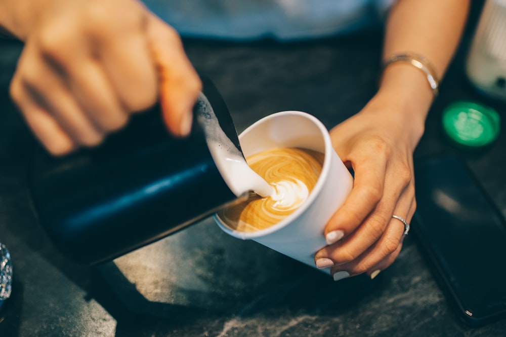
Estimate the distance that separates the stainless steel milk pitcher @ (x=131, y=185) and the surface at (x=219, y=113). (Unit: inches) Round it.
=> about 3 inches
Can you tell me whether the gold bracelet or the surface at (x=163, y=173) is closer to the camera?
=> the surface at (x=163, y=173)
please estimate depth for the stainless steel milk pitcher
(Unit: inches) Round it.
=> about 9 inches
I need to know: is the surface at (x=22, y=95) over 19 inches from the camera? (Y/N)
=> N
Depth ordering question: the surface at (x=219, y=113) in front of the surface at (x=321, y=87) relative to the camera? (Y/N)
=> Y
